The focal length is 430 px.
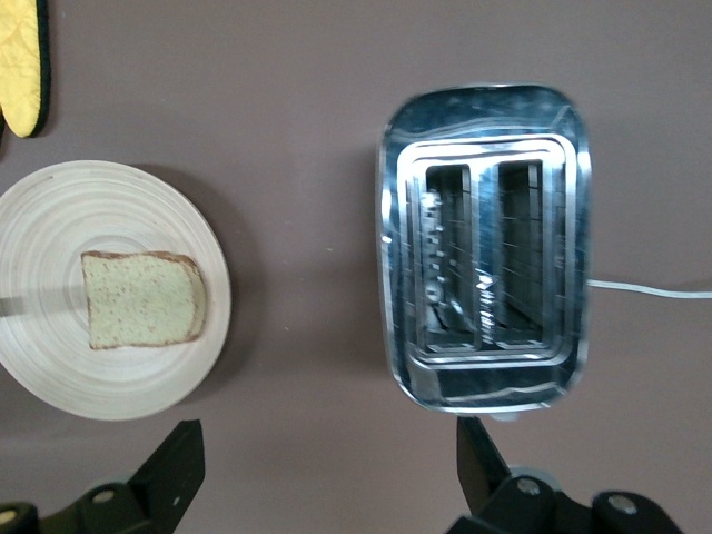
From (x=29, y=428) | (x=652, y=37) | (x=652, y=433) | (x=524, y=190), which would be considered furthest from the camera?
(x=29, y=428)

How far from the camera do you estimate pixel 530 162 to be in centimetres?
31.9

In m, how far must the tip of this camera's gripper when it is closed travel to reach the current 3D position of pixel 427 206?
0.199

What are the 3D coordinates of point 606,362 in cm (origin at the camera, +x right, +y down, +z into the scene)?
(29.4, 11.1, 50.6)

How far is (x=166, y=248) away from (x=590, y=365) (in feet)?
1.706

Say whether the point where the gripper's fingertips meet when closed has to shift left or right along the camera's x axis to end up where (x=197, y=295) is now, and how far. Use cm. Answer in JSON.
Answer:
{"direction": "left", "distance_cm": 17.5}

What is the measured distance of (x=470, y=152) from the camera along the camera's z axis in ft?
1.014

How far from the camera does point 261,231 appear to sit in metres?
0.511

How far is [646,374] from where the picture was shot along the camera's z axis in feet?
1.656

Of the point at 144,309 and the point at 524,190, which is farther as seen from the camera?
the point at 144,309

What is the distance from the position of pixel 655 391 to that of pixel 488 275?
0.345m

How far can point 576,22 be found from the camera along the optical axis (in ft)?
1.506

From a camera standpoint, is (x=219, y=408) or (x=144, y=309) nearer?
(x=144, y=309)

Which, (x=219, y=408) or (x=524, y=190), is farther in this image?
(x=219, y=408)

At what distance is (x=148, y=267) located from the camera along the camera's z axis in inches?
19.43

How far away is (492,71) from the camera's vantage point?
0.471 m

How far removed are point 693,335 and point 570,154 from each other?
1.122ft

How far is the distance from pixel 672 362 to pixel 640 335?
5.1 cm

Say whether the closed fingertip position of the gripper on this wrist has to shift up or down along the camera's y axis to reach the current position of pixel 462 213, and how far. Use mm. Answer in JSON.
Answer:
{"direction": "up", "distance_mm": 104}

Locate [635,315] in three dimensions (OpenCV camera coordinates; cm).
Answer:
(32.2, 5.4, 49.6)

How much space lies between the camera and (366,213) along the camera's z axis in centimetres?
49.8

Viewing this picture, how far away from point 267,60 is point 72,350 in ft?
1.381

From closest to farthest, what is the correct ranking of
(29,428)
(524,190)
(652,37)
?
(524,190) → (652,37) → (29,428)

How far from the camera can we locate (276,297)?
20.49 inches

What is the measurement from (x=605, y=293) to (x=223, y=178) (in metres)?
0.465

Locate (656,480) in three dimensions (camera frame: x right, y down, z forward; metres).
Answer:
(0.365, 0.258, 0.522)

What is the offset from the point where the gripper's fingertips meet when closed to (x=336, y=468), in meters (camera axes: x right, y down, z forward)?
(-0.017, 0.194, 0.381)
